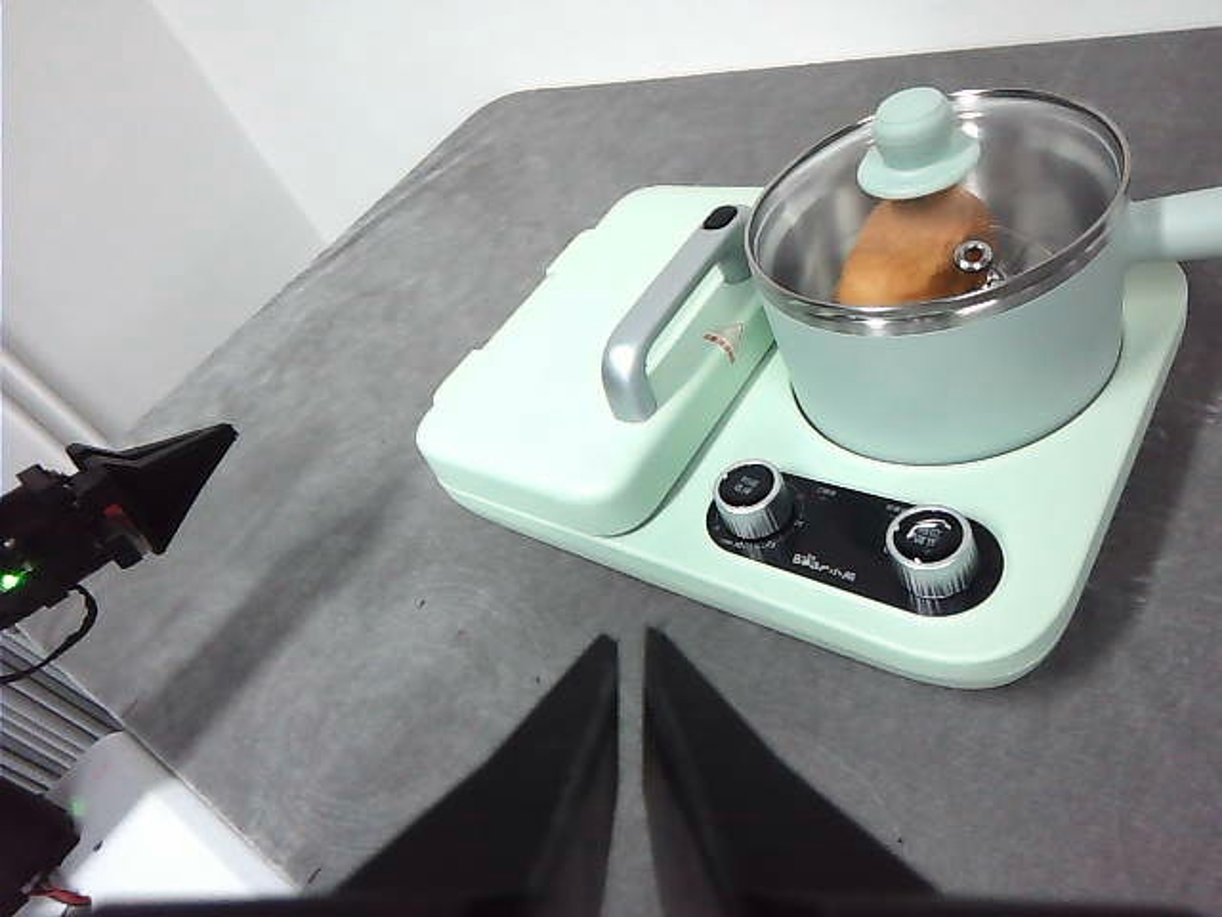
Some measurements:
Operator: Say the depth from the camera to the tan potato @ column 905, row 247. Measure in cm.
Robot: 36.7
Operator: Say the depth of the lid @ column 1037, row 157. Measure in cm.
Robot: 36.8
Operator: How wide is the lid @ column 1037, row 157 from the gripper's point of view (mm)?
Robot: 95
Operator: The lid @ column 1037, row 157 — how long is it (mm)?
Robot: 151
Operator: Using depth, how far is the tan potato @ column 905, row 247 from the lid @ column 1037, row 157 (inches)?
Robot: 2.7
